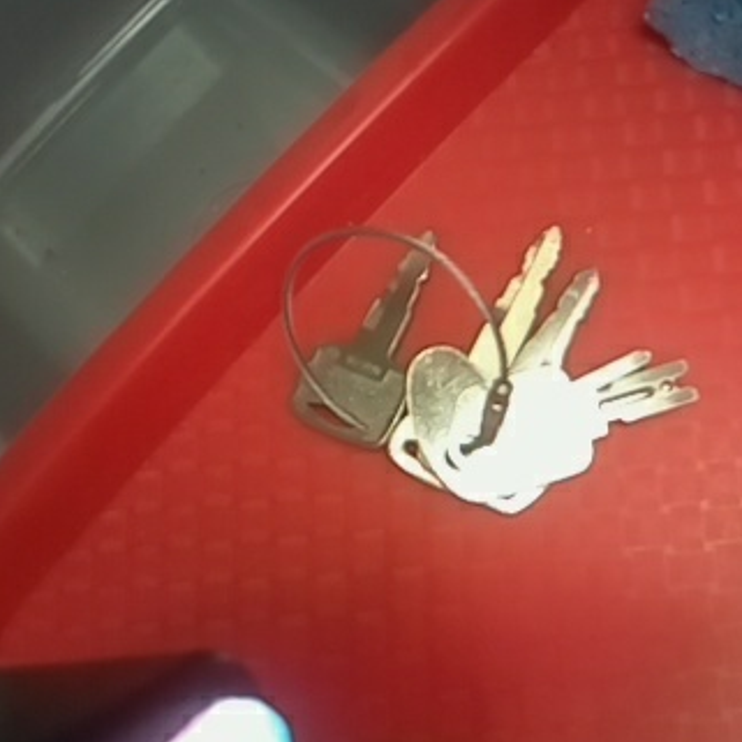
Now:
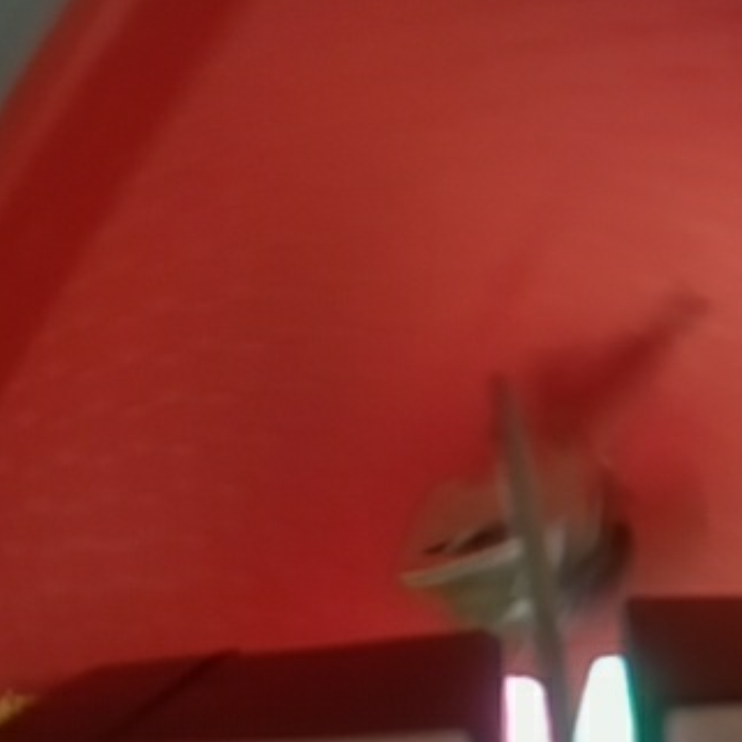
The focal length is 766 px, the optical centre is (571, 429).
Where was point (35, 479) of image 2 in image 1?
[255, 512]
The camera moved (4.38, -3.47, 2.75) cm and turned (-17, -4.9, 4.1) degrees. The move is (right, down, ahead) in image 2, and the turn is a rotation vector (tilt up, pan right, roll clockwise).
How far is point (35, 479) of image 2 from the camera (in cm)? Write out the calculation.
Same point in image 1: (255, 512)
Lens distortion: too large to triangulate
Depth: about 13.1 cm
